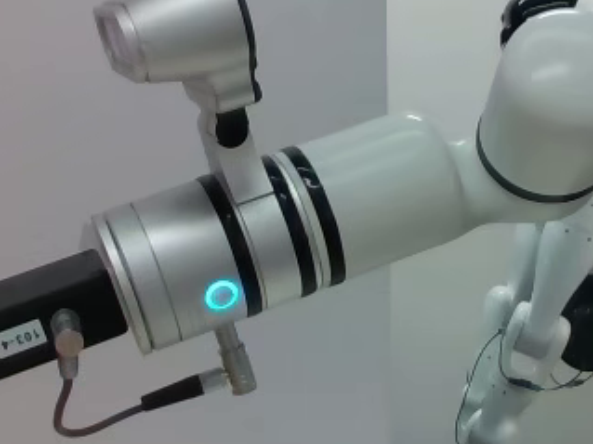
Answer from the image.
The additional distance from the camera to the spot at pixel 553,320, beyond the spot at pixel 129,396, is 1042 mm.
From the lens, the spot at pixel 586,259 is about 1824 mm away.
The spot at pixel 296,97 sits 795 mm from the camera.
